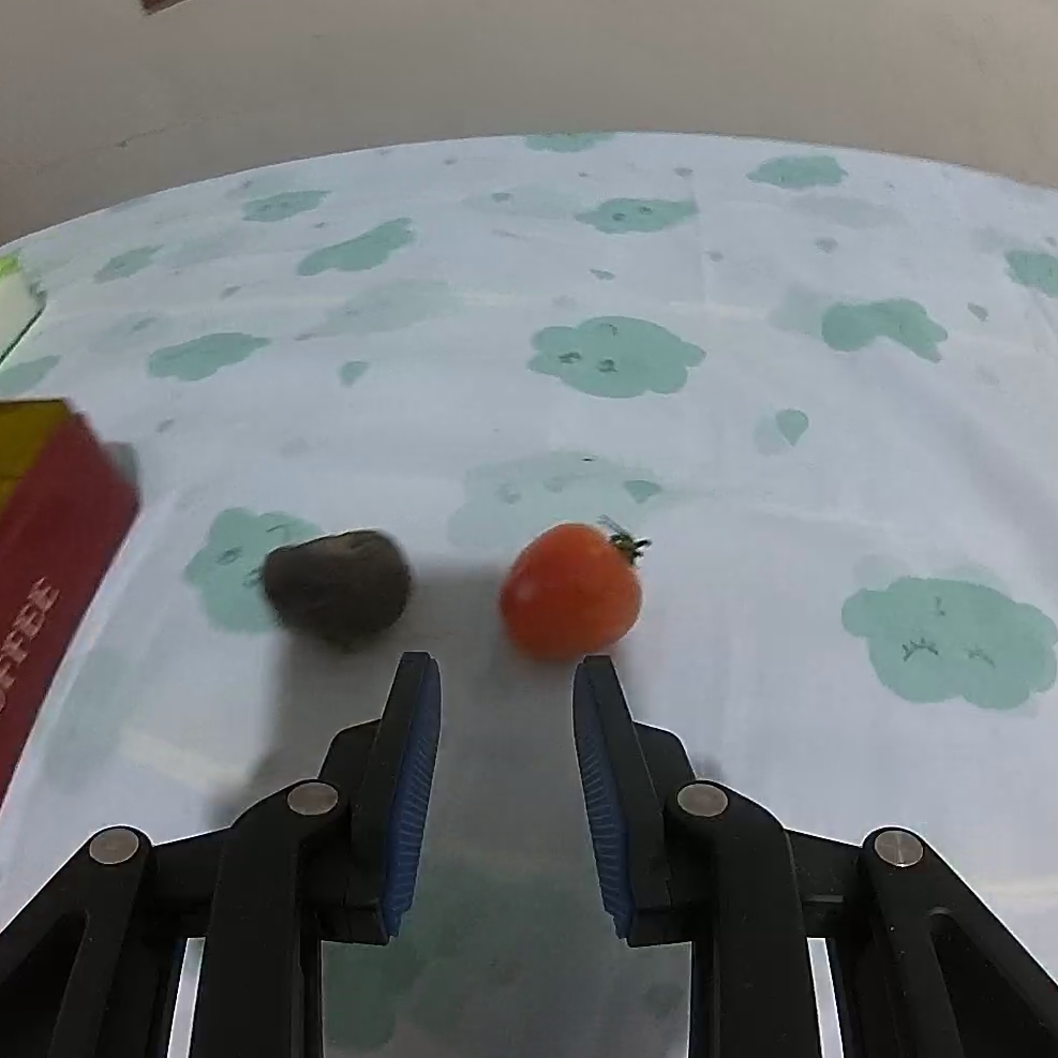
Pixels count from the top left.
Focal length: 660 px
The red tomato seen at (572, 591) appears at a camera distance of 15.0cm.
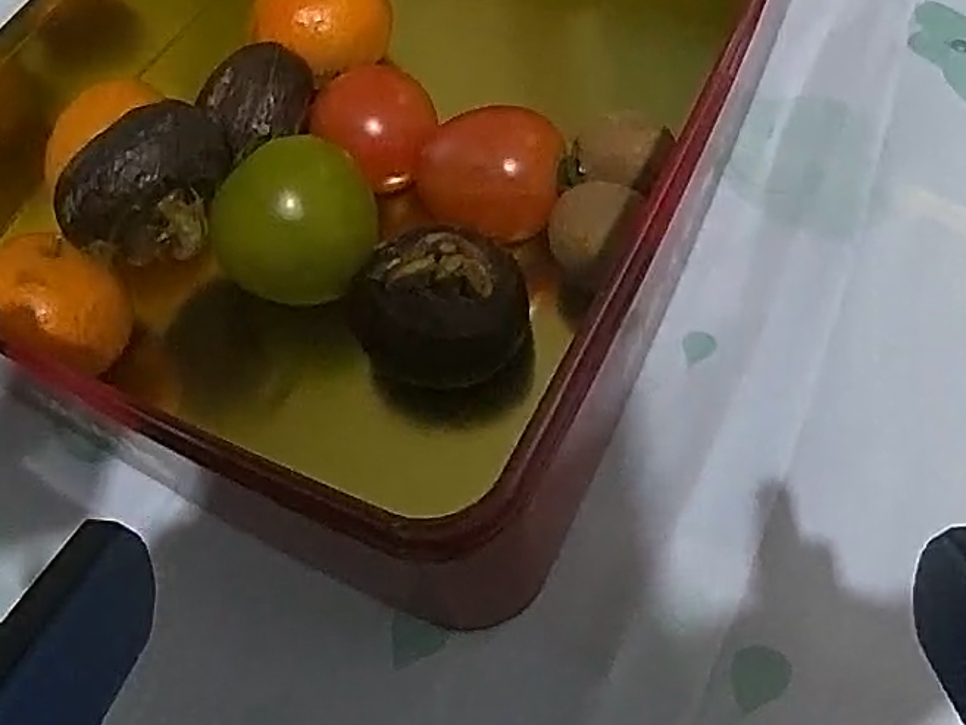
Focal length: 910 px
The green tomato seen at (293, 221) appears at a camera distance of 18.4cm.
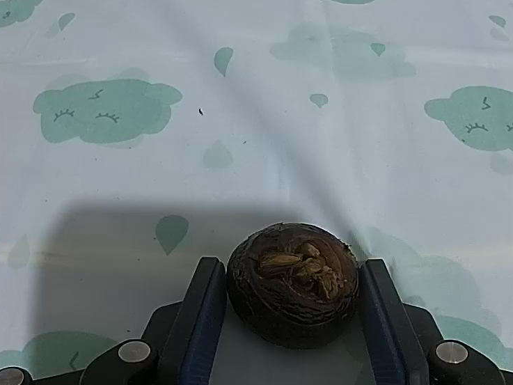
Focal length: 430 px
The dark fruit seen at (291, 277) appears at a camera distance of 10.8cm.
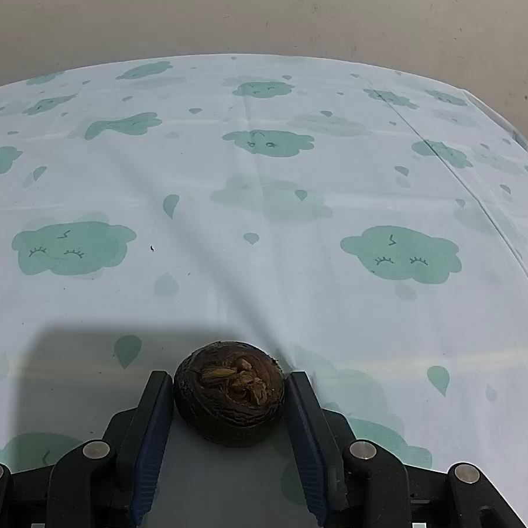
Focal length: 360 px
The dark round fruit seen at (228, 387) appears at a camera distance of 10.8cm.
